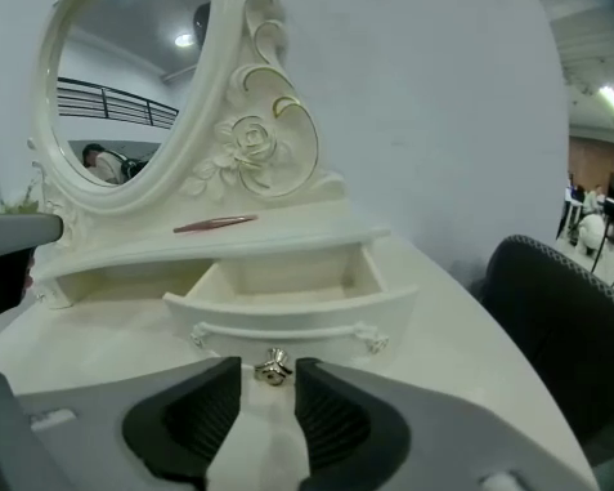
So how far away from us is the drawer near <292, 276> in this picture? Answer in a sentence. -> Measured from the camera, the drawer near <292, 276> is 19.4 centimeters away.
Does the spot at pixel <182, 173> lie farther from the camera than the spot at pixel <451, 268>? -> no
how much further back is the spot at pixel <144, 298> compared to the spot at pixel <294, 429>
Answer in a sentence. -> From the camera, the spot at pixel <144, 298> is more distant than the spot at pixel <294, 429> by 14.2 centimeters.
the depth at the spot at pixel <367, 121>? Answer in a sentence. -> The spot at pixel <367, 121> sits 26.8 centimeters from the camera.
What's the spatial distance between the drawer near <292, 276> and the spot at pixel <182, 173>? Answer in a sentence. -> The straight-line distance between the drawer near <292, 276> and the spot at pixel <182, 173> is 22.7 centimeters.
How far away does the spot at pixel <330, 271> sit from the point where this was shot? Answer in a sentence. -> The distance from the camera to the spot at pixel <330, 271> is 19.7 centimeters.
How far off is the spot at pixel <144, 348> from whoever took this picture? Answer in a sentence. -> From the look of it, the spot at pixel <144, 348> is 15.3 centimeters from the camera.
